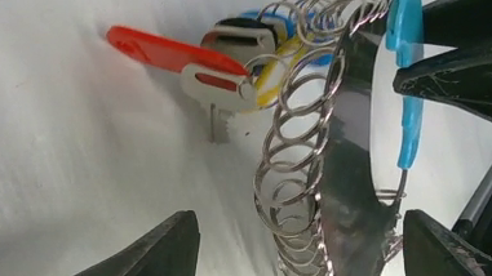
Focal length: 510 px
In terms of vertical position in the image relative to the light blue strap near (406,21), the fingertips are further down.
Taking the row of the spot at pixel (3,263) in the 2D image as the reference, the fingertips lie above it.
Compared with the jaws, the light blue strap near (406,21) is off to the right.
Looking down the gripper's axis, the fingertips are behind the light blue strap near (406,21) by 8.0 centimetres.
